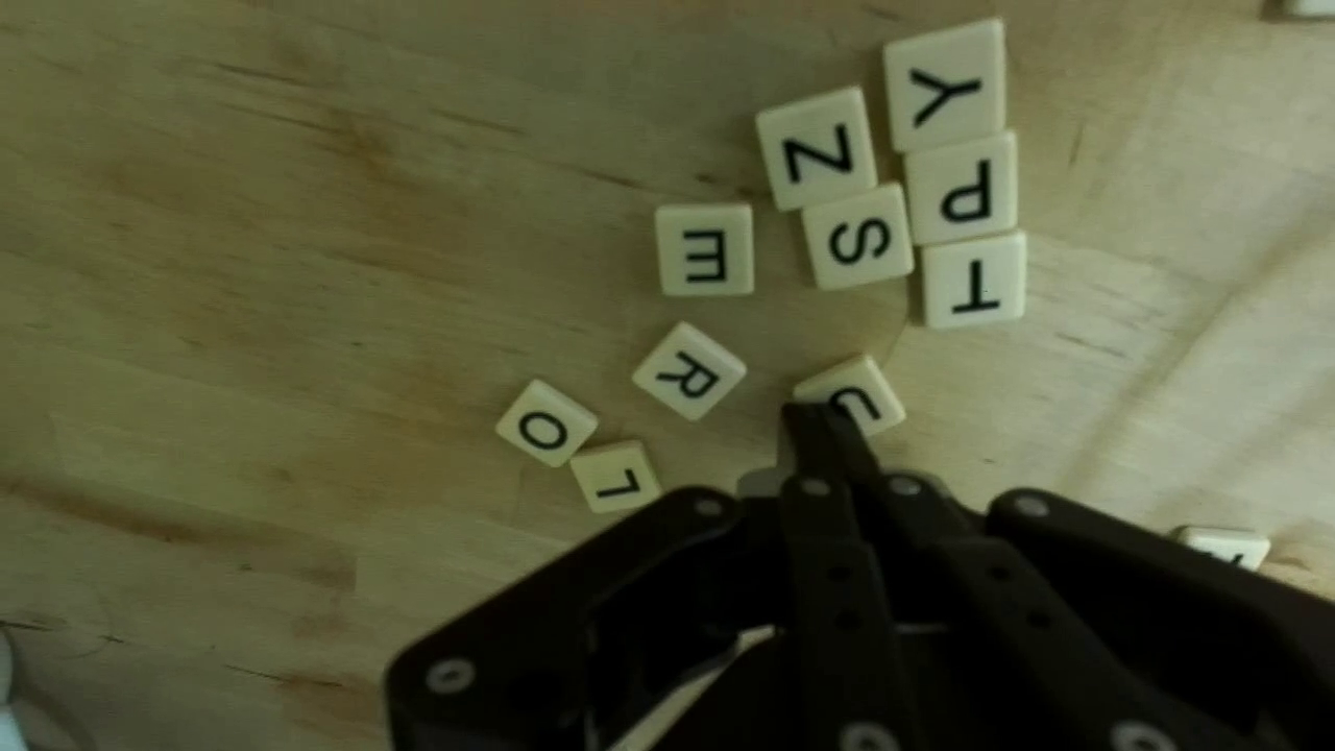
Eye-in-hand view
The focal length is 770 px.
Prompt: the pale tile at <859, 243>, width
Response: Approx. 0.7 inches.

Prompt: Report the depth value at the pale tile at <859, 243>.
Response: Approx. 5.8 inches.

